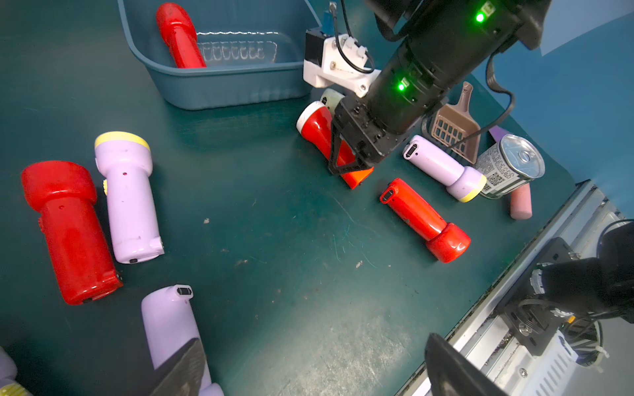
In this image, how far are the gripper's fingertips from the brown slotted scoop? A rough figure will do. The distance separating the brown slotted scoop from the fingertips is 430 mm.
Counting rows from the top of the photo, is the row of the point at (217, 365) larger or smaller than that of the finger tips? The row number is larger for the point at (217, 365).
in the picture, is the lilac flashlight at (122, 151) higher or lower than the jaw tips In the picture, the lilac flashlight at (122, 151) appears higher than the jaw tips.
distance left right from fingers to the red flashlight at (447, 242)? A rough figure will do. Laterally, the red flashlight at (447, 242) lies away from the gripper tips by 163 mm to the right.
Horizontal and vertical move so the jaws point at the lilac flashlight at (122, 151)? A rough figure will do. To line the gripper up with the lilac flashlight at (122, 151), it should move 180 mm to the left and 37 mm up.
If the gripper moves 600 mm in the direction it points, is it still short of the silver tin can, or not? no
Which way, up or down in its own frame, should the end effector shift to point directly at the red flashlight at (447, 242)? To aim directly at the red flashlight at (447, 242), the end effector must shift, in its own frame, down.
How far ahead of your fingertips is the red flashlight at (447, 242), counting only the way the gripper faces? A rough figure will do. Projected onto the approach axis, the distance from the fingertips to the red flashlight at (447, 242) comes to 159 mm.
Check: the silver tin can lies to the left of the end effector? no
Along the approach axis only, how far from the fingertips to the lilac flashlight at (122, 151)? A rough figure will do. The approach-axis offset between the TCP and the lilac flashlight at (122, 151) is 145 mm.
